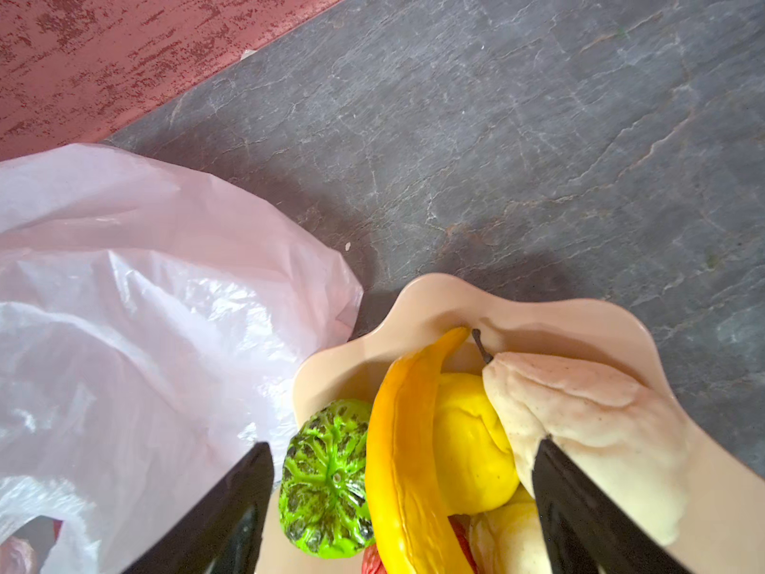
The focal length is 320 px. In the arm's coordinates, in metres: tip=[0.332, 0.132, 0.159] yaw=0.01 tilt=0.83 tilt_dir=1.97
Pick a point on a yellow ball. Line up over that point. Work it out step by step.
Yellow ball: pixel (472, 447)
Spot straight below the gripper: (452, 428)
Offset right in the image ≈ 0.008 m
Offset up in the image ≈ -0.008 m
Image right, in the arm's axes = (cos(yaw), sin(yaw)) = (cos(0.01), sin(0.01)) = (1.000, 0.010)
Image up, in the arm's axes = (-sin(yaw), cos(yaw)) = (-0.010, 1.000)
Move = offset right · image right + offset up · image up = 0.008 · (1.000, 0.010) + (-0.008) · (-0.010, 1.000) = (0.008, -0.008) m
Goal = tip + move = (0.332, 0.132) + (0.008, -0.008) = (0.340, 0.124) m
Distance to move = √(0.008² + (-0.008)²) = 0.011 m
Lined up to begin with (within 0.02 m)? 0.011 < 0.02, so yes
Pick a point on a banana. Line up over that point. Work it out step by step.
Banana: pixel (407, 436)
Spot straight below the gripper: (452, 428)
Offset right in the image ≈ -0.013 m
Offset up in the image ≈ 0.000 m
Image right, in the arm's axes = (cos(yaw), sin(yaw)) = (cos(0.01), sin(0.01)) = (1.000, 0.010)
Image up, in the arm's axes = (-sin(yaw), cos(yaw)) = (-0.010, 1.000)
Move = offset right · image right + offset up · image up = -0.013 · (1.000, 0.010) + 0.000 · (-0.010, 1.000) = (-0.013, 0.000) m
Goal = tip + move = (0.332, 0.132) + (-0.013, 0.000) = (0.319, 0.132) m
Distance to move = √((-0.013)² + 0.000²) = 0.013 m
Lined up to begin with (within 0.02 m)? 0.013 < 0.02, so yes
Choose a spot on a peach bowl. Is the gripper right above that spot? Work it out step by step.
Peach bowl: pixel (566, 318)
Spot straight below the gripper: (452, 428)
Offset right in the image ≈ 0.058 m
Offset up in the image ≈ 0.049 m
Image right, in the arm's axes = (cos(yaw), sin(yaw)) = (cos(0.01), sin(0.01)) = (1.000, 0.010)
Image up, in the arm's axes = (-sin(yaw), cos(yaw)) = (-0.010, 1.000)
Move = offset right · image right + offset up · image up = 0.058 · (1.000, 0.010) + 0.049 · (-0.010, 1.000) = (0.058, 0.050) m
Goal = tip + move = (0.332, 0.132) + (0.058, 0.050) = (0.390, 0.182) m
Distance to move = √(0.058² + 0.050²) = 0.077 m
Lined up (within 0.02 m)? 0.077 ≥ 0.02, so no
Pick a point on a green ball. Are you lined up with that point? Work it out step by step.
Green ball: pixel (328, 487)
Spot straight below the gripper: (452, 428)
Offset right in the image ≈ -0.057 m
Offset up in the image ≈ -0.024 m
Image right, in the arm's axes = (cos(yaw), sin(yaw)) = (cos(0.01), sin(0.01)) = (1.000, 0.010)
Image up, in the arm's axes = (-sin(yaw), cos(yaw)) = (-0.010, 1.000)
Move = offset right · image right + offset up · image up = -0.057 · (1.000, 0.010) + (-0.024) · (-0.010, 1.000) = (-0.057, -0.025) m
Goal = tip + move = (0.332, 0.132) + (-0.057, -0.025) = (0.275, 0.107) m
Distance to move = √((-0.057)² + (-0.025)²) = 0.062 m
Lined up (within 0.02 m)? 0.062 ≥ 0.02, so no
